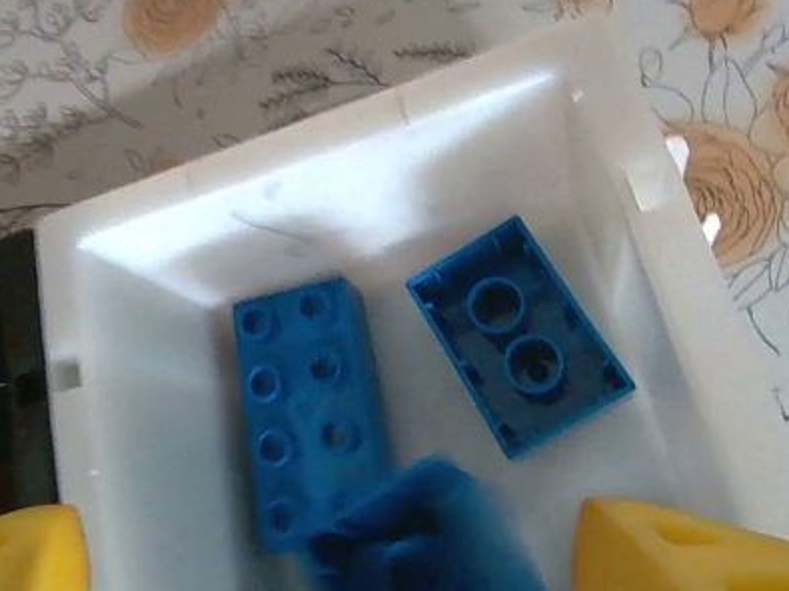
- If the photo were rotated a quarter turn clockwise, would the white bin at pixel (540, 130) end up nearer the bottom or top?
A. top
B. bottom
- B
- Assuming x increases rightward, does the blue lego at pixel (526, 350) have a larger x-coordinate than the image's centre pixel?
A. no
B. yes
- B
